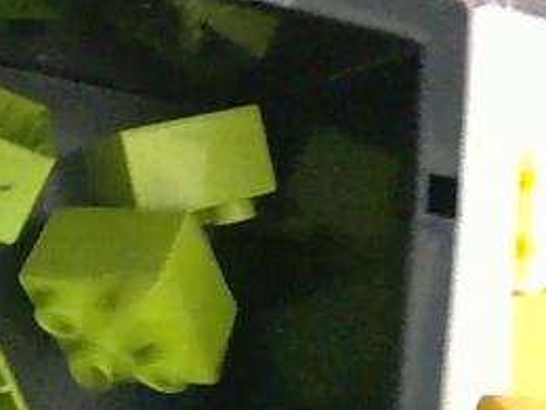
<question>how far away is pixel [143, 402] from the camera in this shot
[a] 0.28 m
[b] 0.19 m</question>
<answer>b</answer>
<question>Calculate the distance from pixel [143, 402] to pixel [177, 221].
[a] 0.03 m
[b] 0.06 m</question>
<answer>b</answer>
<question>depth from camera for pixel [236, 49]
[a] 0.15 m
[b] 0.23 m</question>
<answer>a</answer>
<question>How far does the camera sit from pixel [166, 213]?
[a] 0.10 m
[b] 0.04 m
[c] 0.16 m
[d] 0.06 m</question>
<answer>c</answer>
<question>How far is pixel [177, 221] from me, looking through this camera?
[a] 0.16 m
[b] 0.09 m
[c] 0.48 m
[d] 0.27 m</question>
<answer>a</answer>
